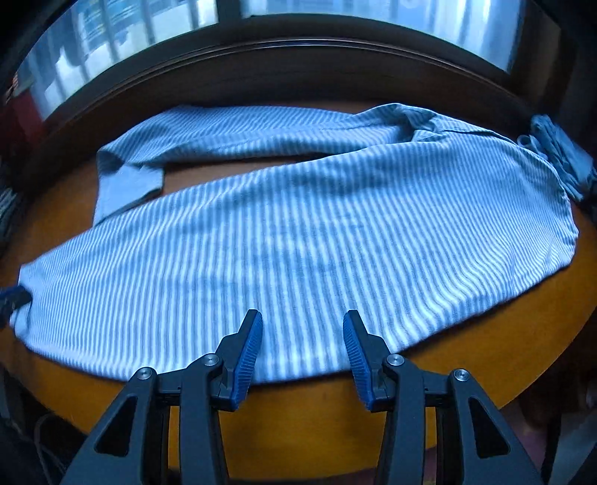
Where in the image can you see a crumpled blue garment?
[560, 157]

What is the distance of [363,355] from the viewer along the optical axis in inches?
2.96

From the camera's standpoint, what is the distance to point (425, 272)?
12.5cm

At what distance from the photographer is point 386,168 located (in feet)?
0.504

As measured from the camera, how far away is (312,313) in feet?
0.382

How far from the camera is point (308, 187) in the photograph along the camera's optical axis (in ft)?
0.503

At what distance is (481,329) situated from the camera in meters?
0.105

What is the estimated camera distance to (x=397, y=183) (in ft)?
0.515

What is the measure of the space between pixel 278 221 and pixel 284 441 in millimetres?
127

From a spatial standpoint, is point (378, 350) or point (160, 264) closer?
point (378, 350)

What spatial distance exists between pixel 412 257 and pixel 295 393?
10.2 cm

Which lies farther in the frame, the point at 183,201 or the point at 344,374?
the point at 183,201

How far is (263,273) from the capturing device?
12.8 centimetres

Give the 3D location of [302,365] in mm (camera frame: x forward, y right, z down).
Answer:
(101, 1, 54)

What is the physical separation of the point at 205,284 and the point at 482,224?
0.209 metres

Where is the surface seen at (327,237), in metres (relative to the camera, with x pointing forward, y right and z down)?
(0.139, 0.017, -0.009)

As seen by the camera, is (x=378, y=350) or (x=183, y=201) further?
(x=183, y=201)

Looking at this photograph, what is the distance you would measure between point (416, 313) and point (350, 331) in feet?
0.148
